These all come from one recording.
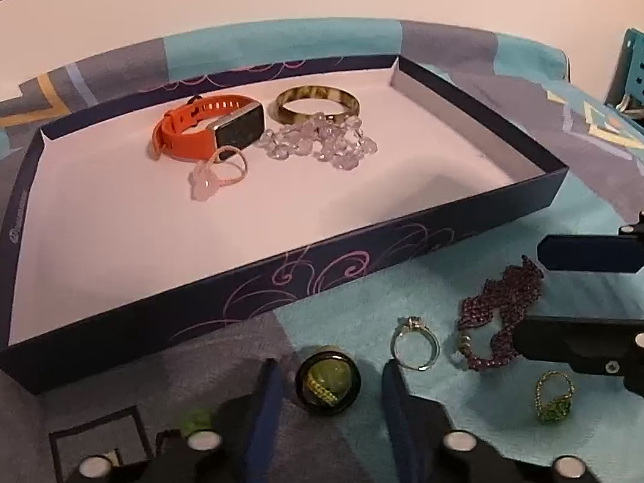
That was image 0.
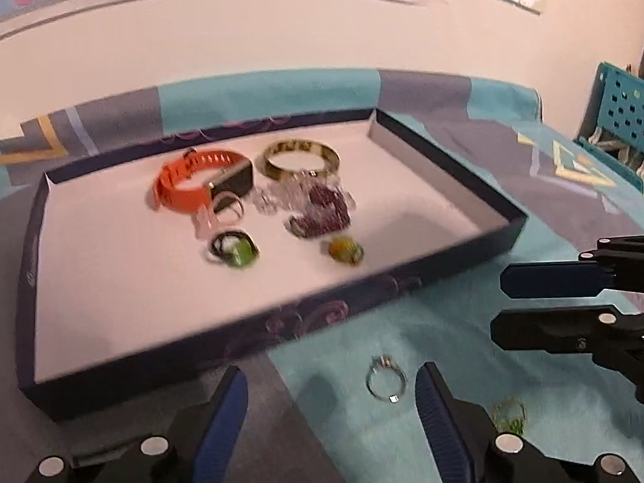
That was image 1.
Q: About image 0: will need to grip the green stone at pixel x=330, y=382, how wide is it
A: 23mm.
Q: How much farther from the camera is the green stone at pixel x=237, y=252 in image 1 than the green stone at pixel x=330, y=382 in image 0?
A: 82mm.
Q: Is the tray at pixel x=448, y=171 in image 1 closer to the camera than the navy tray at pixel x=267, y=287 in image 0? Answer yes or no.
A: No.
